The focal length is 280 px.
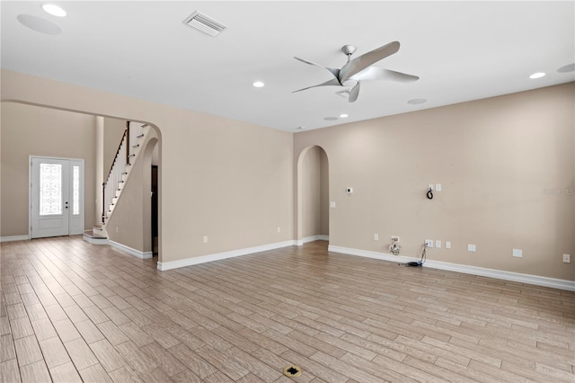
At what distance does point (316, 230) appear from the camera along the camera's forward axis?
816 centimetres

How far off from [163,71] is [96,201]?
7949 mm

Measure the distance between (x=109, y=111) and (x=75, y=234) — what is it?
6.83 metres

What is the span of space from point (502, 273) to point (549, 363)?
2521 millimetres

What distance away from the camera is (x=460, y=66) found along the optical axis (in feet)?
11.2

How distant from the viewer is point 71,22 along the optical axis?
98.3 inches

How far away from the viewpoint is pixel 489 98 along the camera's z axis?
460 cm

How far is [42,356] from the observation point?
238cm

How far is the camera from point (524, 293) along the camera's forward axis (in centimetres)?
385

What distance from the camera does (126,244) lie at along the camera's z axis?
649cm

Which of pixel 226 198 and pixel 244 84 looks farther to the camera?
pixel 226 198

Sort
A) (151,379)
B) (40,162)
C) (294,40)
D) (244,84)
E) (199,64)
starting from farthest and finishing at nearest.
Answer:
(40,162) → (244,84) → (199,64) → (294,40) → (151,379)

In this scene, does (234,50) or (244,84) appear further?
(244,84)

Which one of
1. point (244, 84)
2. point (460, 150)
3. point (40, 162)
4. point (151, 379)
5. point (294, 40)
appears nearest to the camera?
point (151, 379)

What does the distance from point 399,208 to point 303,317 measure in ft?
11.0

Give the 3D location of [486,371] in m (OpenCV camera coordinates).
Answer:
(1.53, 1.38, 2.18)

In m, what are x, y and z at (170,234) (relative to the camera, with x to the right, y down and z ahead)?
(-2.09, 0.76, 5.07)

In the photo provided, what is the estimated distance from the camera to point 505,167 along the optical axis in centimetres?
448

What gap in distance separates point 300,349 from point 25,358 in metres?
2.29

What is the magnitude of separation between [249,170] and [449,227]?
4111 millimetres

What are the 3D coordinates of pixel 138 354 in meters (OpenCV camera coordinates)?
(-1.26, 1.38, 2.41)

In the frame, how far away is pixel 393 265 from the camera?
5277mm
